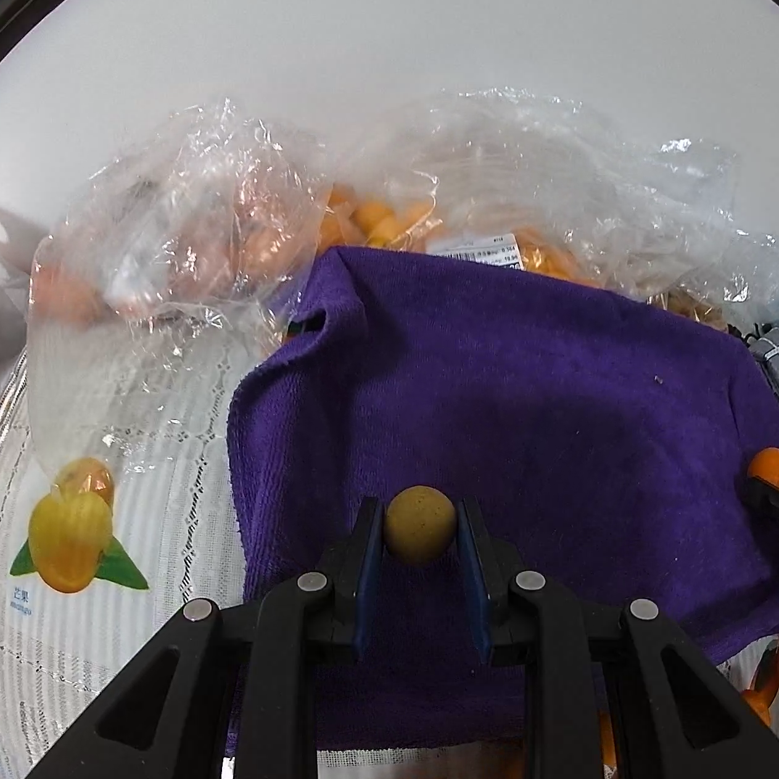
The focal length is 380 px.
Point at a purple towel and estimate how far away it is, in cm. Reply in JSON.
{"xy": [548, 385], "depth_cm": 19.5}
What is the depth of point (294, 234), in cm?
17.2
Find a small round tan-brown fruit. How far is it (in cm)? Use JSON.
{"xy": [420, 525], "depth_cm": 10.8}
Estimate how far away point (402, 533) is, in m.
0.108
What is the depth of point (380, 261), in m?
0.183
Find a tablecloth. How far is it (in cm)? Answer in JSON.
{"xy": [153, 519], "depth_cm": 12.2}
